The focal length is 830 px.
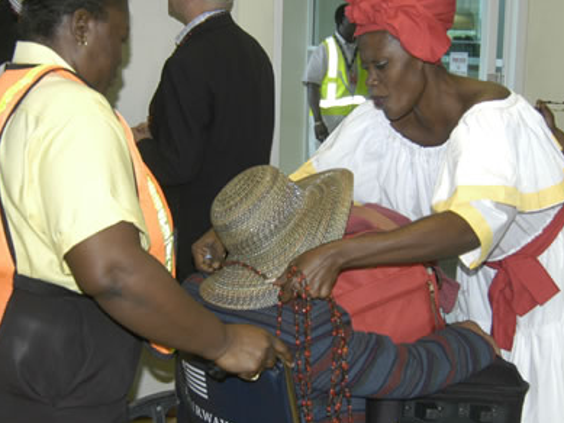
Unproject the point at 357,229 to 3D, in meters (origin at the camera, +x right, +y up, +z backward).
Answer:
(0.17, -0.04, -1.84)

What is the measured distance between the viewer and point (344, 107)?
200 inches

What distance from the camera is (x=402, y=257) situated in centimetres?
168

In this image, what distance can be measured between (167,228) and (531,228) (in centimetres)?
90

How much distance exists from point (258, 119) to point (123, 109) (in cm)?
81

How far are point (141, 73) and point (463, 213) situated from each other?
2237mm

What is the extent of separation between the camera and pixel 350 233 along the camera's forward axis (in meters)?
1.85

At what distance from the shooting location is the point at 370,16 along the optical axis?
1895 millimetres

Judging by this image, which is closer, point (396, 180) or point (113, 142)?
point (113, 142)

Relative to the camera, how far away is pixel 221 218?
66.7 inches

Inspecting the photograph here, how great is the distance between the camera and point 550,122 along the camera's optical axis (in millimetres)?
2841

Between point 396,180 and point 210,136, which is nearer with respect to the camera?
point 396,180

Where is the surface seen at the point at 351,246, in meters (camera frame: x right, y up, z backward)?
(0.14, -0.07, -1.64)

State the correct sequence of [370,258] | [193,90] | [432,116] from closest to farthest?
[370,258] → [432,116] → [193,90]

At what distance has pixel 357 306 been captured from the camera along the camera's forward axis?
1.71 m

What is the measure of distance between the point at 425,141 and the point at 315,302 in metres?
0.72

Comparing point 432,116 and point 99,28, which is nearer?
point 99,28

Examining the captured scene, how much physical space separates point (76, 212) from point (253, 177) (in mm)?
510

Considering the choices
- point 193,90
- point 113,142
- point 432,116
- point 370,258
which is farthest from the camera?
point 193,90

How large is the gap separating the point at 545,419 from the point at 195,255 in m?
0.94

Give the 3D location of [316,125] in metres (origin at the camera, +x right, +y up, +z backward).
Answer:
(0.21, 0.52, -5.02)

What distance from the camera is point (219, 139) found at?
3.01m

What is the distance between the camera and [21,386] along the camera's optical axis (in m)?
1.43
